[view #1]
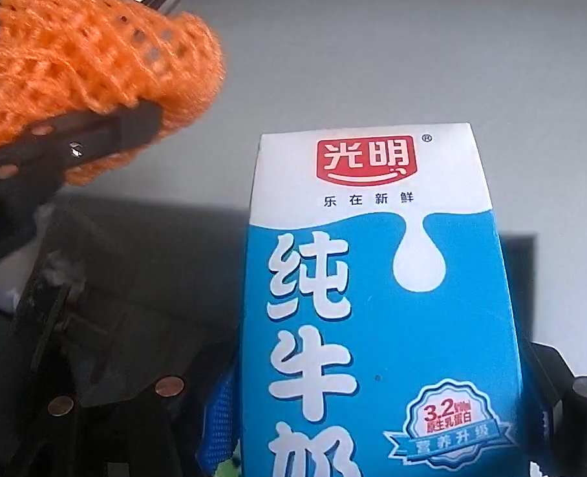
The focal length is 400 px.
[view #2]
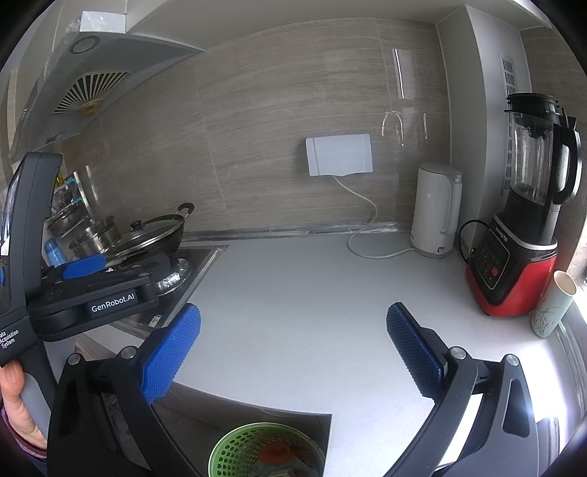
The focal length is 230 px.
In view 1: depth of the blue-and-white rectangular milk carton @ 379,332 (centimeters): 8
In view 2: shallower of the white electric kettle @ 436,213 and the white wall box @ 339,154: white electric kettle
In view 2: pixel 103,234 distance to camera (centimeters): 66
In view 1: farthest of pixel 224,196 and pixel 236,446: pixel 224,196
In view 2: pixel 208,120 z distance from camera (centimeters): 64
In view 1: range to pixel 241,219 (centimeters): 26
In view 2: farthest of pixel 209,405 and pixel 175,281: pixel 175,281
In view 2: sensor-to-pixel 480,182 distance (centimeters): 42
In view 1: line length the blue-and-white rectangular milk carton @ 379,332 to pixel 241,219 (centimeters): 18
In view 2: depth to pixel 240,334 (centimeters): 47
